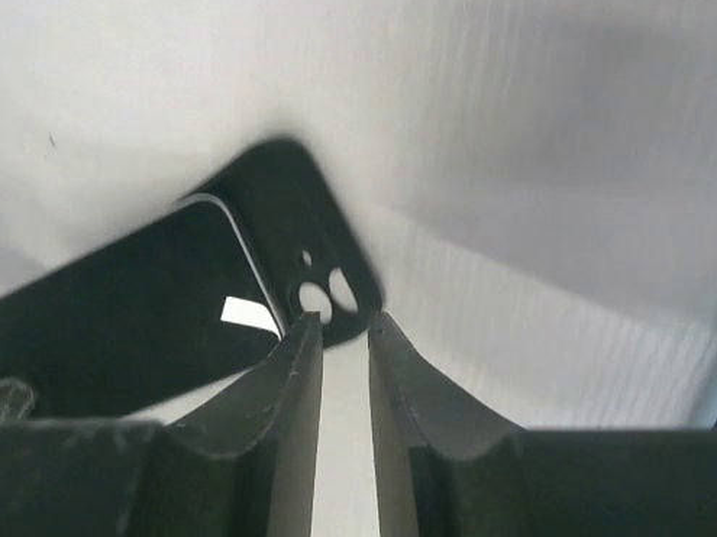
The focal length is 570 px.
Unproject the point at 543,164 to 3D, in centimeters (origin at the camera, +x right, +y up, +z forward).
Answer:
(5.2, 3.0, 15.7)

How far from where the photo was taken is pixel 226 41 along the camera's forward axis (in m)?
0.20

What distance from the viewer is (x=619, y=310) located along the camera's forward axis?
161mm

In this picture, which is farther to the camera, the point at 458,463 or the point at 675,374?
the point at 675,374

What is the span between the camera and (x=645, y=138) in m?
0.14

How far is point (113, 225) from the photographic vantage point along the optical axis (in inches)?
10.69

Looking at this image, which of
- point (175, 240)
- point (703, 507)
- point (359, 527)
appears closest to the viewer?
point (703, 507)

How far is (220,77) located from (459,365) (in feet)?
0.44

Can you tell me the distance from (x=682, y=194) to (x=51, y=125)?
10.71 inches

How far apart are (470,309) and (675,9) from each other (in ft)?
0.32

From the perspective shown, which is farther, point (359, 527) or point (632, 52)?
point (359, 527)

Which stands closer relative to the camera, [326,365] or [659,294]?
[659,294]

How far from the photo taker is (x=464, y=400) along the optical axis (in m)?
0.09

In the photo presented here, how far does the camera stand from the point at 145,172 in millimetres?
244

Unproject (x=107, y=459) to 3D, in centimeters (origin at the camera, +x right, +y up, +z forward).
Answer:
(-1.4, -1.1, 3.1)

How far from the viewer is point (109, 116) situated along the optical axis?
244 millimetres

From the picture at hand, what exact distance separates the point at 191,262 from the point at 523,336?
12.8 cm

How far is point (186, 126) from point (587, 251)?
0.513ft

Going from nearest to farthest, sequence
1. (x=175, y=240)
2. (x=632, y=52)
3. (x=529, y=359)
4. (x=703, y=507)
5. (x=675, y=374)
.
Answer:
(x=703, y=507) → (x=632, y=52) → (x=675, y=374) → (x=529, y=359) → (x=175, y=240)

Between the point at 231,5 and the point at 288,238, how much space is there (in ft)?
0.28

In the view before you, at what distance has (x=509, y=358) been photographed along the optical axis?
0.18 meters

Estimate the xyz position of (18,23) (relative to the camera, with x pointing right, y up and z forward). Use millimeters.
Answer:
(-161, 116, 255)

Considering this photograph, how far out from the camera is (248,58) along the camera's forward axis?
0.636 feet
